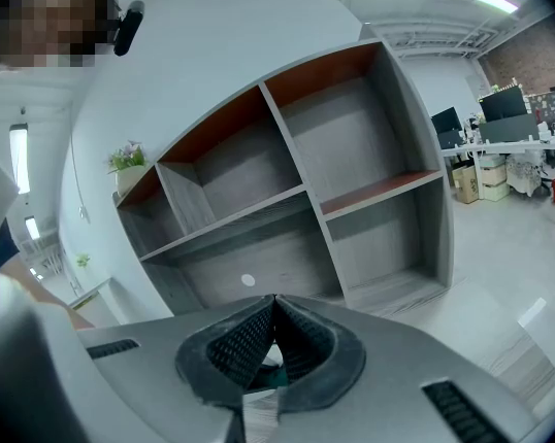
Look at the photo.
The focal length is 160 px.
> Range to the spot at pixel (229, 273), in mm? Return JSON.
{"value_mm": 522}
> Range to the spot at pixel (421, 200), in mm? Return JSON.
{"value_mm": 293}
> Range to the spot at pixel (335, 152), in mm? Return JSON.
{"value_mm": 346}
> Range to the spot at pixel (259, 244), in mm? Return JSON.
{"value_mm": 462}
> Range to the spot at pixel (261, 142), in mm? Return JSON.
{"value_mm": 378}
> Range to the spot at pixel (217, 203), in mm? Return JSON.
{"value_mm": 456}
